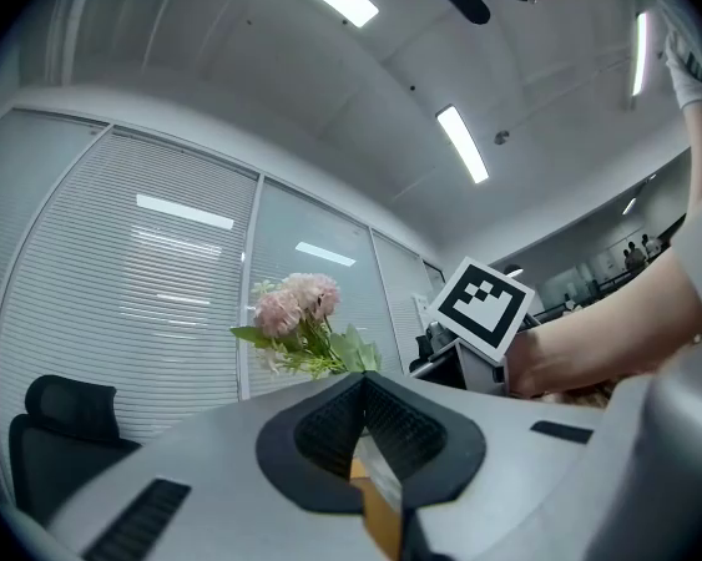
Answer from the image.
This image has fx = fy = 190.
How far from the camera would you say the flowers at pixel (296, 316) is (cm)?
About 15.8 cm from the camera.

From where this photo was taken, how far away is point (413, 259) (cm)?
Roughly 233.7 cm.

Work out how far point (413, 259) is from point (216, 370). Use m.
~2.266 m

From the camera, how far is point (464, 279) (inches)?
Approximately 5.2 in.

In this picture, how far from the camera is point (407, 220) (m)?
That's 2.824 m.

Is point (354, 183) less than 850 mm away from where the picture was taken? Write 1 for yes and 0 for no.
0

